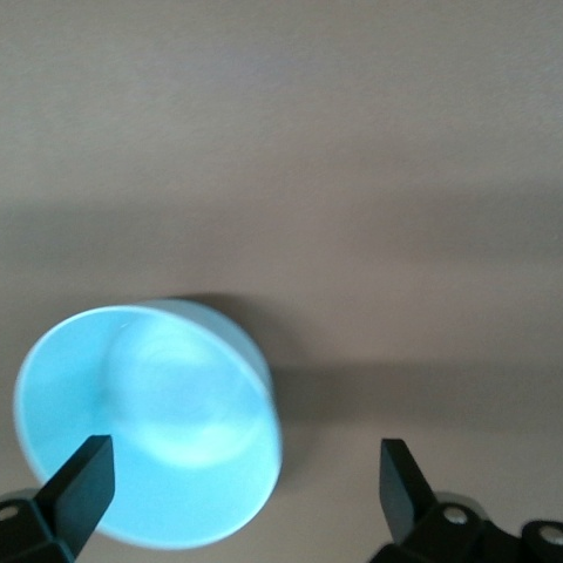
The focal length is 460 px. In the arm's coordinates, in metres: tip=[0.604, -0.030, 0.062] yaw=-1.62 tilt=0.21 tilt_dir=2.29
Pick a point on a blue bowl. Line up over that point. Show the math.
Blue bowl: at (162, 374)
Where the gripper would land: (267, 401)
Gap right in the picture ≈ -0.060 m
Gap up in the picture ≈ -0.006 m, ignoring height (the point only appears above the landing spot because of the viewpoint)
Picture right, in the arm's axes = (cos(yaw), sin(yaw)) = (cos(-1.62), sin(-1.62)) = (-0.049, -0.999)
Picture up, in the arm's axes = (-sin(yaw), cos(yaw)) = (0.999, -0.049)
Move = gap right × picture right + gap up × picture up = -0.060 × (-0.049, -0.999) + (-0.006) × (0.999, -0.049) = (-0.003, 0.060) m
New position = tip + move = (0.604, -0.030) + (-0.003, 0.060) = (0.601, 0.030) m
Distance to move = √((-0.003)² + 0.060²) = 0.060 m
Lined up before moving (within 0.02 m)? 0.060 ≥ 0.02, so no
